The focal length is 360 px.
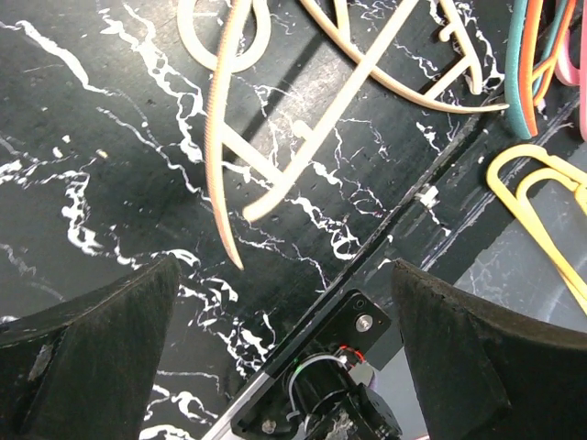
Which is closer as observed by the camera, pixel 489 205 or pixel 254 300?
pixel 254 300

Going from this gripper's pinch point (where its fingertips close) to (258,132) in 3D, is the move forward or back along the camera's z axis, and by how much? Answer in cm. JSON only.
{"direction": "forward", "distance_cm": 14.2}

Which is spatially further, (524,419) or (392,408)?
(392,408)

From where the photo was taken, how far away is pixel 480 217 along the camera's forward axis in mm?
397

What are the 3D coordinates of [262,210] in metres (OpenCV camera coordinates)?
(-0.021, -0.010, 0.311)

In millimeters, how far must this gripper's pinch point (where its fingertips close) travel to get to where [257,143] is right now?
168

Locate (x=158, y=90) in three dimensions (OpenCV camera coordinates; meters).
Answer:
(-0.093, -0.096, 0.259)

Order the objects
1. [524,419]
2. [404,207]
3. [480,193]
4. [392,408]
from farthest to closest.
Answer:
[392,408], [480,193], [404,207], [524,419]

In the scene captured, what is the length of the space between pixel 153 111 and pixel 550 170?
42.0cm

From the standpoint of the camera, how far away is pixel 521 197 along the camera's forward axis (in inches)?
15.75

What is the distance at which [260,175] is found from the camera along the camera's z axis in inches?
11.92

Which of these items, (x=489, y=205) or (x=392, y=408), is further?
(x=392, y=408)

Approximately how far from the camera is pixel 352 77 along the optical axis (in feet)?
0.993

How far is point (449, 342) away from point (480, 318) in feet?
0.043

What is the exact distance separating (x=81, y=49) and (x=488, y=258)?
0.449 metres

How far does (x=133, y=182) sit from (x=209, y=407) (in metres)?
0.235

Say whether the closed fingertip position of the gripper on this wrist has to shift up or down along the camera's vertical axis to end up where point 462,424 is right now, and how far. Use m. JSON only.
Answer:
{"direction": "down", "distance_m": 0.031}

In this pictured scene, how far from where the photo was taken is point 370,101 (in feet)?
1.033

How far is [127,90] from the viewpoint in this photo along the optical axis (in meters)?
0.253

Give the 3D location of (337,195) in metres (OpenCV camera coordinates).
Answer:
(0.047, -0.025, 0.332)

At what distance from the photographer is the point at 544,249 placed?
0.448 m

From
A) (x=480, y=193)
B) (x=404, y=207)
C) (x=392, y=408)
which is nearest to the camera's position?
(x=404, y=207)

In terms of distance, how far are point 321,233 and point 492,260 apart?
0.235 meters

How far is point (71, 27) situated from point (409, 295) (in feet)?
0.859

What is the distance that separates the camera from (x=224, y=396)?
1.179ft

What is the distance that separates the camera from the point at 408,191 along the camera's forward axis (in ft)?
1.172

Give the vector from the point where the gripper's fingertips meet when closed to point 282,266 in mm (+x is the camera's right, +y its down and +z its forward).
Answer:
(-3, 22, 187)
